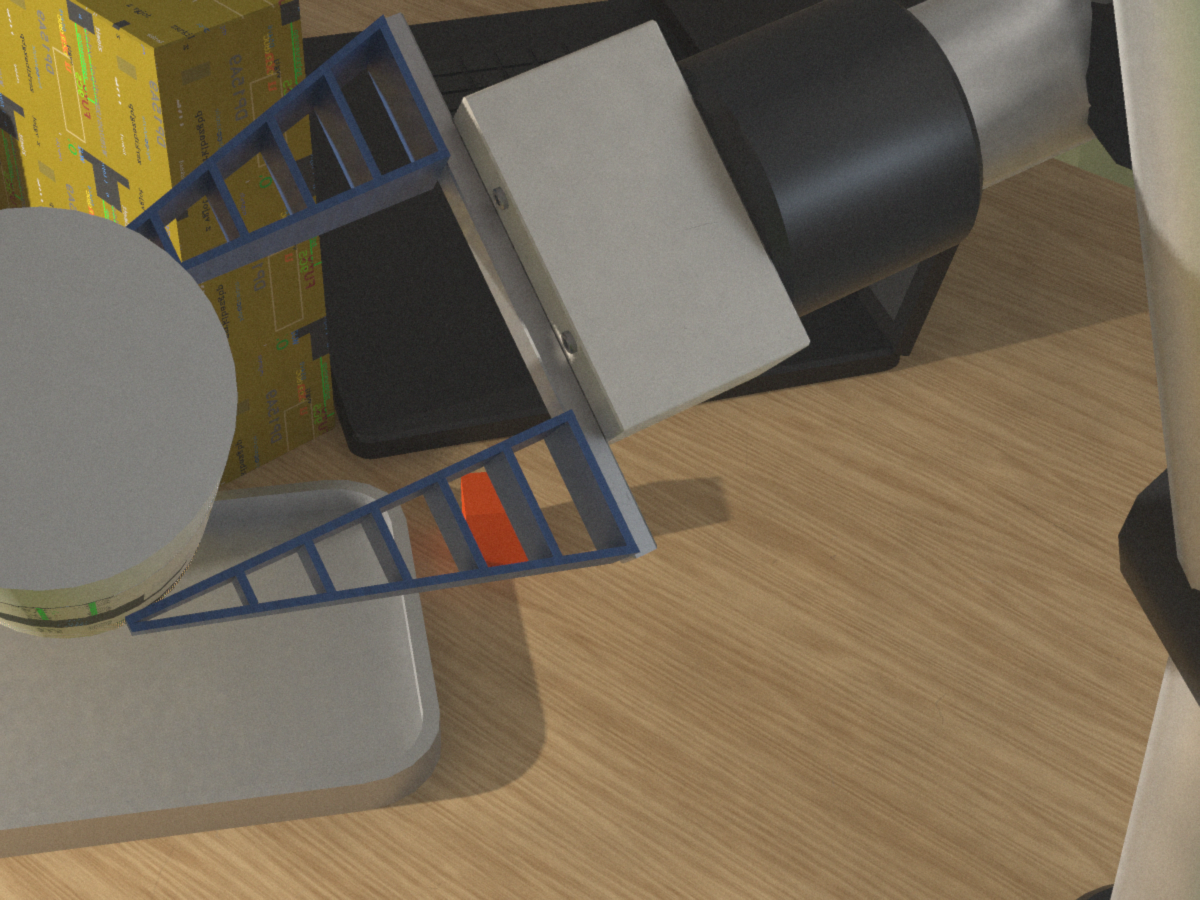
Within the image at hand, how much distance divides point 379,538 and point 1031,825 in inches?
13.54

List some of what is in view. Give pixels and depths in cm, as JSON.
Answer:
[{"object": "bottle", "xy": [102, 421], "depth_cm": 32.7}]

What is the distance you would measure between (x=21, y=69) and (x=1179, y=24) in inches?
20.90

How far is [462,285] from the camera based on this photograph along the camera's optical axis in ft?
3.098

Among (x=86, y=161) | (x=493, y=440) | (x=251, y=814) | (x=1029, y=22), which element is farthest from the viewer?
(x=493, y=440)

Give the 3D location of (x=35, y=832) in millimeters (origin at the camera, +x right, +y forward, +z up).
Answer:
(-184, 690, -125)

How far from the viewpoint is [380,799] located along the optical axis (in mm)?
712

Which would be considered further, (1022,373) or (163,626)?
(1022,373)

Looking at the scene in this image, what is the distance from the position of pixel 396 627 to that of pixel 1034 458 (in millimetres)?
275

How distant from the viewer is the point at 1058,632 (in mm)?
785

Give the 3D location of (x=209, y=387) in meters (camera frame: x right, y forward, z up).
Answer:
(-0.061, 0.332, 0.010)

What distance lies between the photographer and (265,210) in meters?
0.796

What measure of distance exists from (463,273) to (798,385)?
16.3 cm

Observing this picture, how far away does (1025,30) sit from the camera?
0.476 meters

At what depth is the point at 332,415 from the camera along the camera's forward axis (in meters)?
0.874

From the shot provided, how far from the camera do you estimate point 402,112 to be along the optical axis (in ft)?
1.527

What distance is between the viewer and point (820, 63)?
457 mm

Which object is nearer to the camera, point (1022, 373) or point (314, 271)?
point (314, 271)
